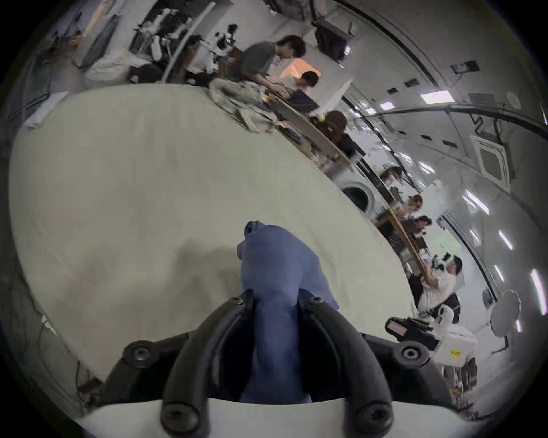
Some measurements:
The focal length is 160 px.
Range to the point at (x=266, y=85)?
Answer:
about 42.1 inches
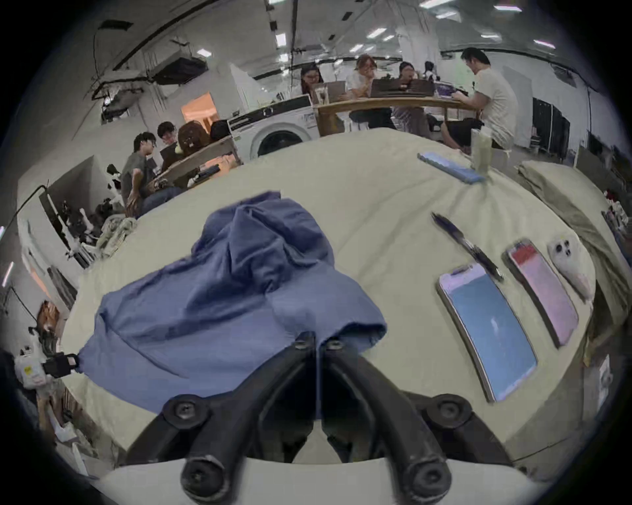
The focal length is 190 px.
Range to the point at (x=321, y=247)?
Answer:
about 9.5 inches
